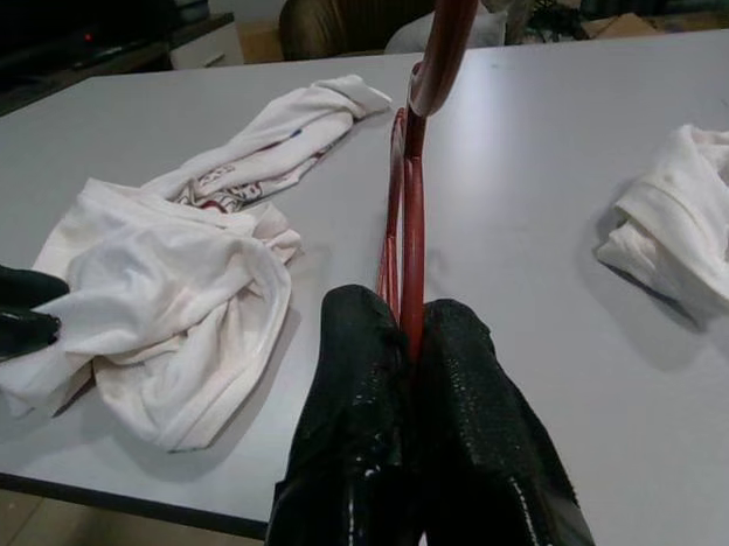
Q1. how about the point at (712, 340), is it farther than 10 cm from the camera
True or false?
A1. true

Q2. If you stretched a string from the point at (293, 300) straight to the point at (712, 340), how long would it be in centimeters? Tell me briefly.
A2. About 20.1 cm apart.

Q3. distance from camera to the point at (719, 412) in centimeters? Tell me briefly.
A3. Roughly 18.2 cm.

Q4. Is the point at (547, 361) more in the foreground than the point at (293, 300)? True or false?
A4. true

